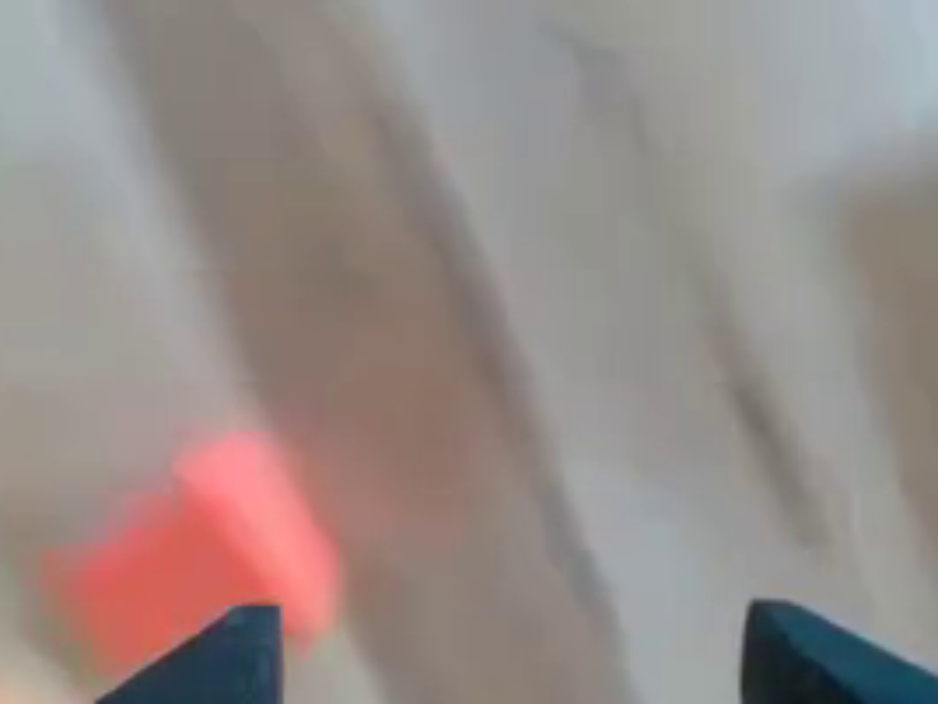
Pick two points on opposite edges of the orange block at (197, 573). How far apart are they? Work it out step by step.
Real size ~ 4.7 cm
Edge pixels: (89, 634), (309, 512)
Size in pixels = sqrt((309 - 89)**2 + (634 - 512)**2) = 252 px
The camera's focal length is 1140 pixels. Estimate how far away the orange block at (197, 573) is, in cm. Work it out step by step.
Depth = focal length * real size / size in pixels = 1140 * 4.7 / 252 = 21.3 cm
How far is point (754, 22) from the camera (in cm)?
18.0
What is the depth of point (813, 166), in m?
0.184
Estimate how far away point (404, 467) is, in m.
0.198
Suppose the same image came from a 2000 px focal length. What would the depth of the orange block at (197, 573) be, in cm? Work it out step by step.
Depth = focal length * real size / size in pixels = 2000 * 4.7 / 252 = 37.3 cm
